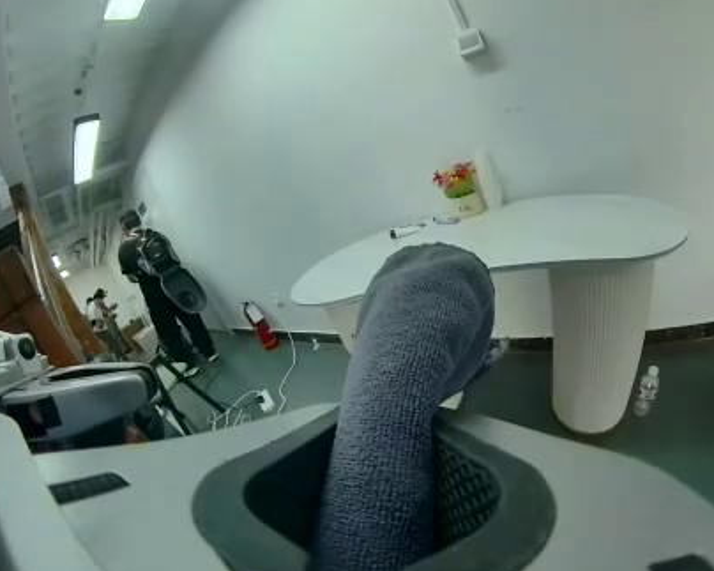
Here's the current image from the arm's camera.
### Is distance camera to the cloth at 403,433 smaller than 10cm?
Yes.

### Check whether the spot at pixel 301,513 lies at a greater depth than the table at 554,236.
No.

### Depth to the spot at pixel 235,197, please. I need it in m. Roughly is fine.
From where the picture was taken, the spot at pixel 235,197 is about 1.72m away.

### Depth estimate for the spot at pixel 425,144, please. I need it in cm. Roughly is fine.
The spot at pixel 425,144 has a depth from the camera of 93cm.

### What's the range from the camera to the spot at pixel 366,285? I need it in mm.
In this image, the depth of the spot at pixel 366,285 is roughly 727mm.

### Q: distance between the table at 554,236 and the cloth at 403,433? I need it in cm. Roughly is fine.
The distance separating the table at 554,236 and the cloth at 403,433 is roughly 66cm.

